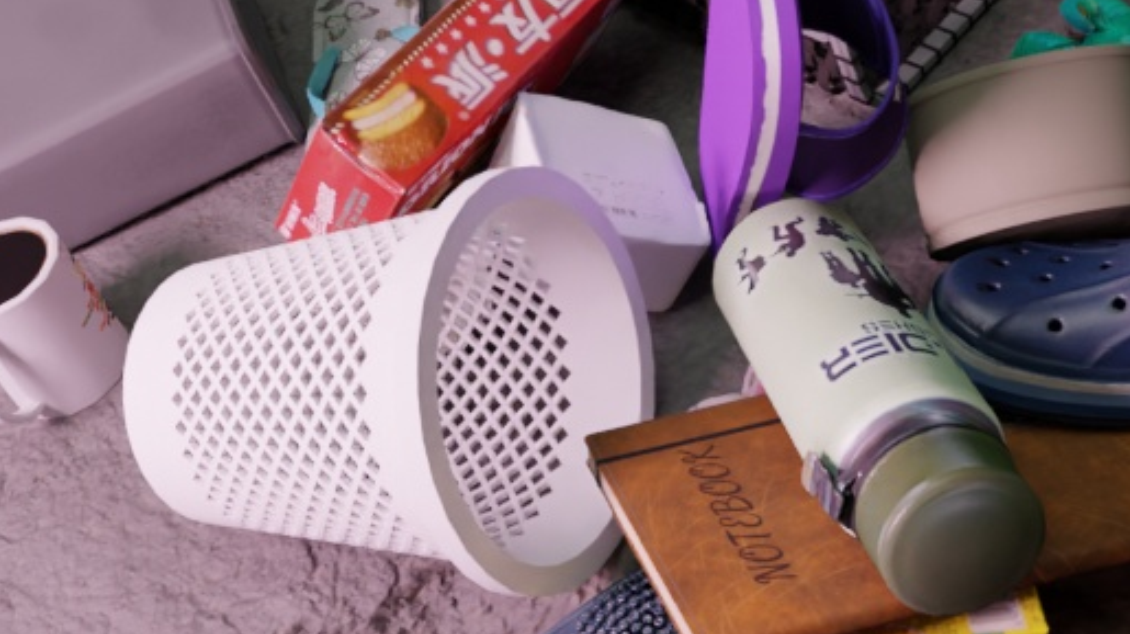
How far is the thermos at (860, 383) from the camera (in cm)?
84.2
